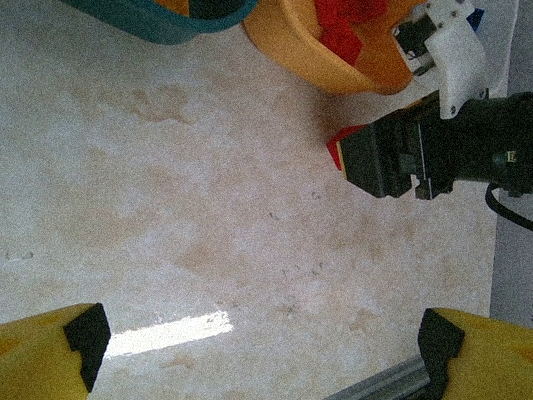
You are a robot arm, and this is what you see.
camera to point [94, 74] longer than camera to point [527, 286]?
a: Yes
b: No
b
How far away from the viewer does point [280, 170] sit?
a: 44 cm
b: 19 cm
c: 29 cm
c
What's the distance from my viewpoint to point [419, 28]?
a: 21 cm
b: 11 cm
a
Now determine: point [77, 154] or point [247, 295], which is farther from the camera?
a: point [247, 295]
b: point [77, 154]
a
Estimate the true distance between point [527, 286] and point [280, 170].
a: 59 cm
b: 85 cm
a
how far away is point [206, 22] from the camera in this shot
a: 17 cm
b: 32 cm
a
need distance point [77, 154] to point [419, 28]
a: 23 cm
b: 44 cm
a
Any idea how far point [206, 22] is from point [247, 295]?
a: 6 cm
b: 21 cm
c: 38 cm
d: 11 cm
b
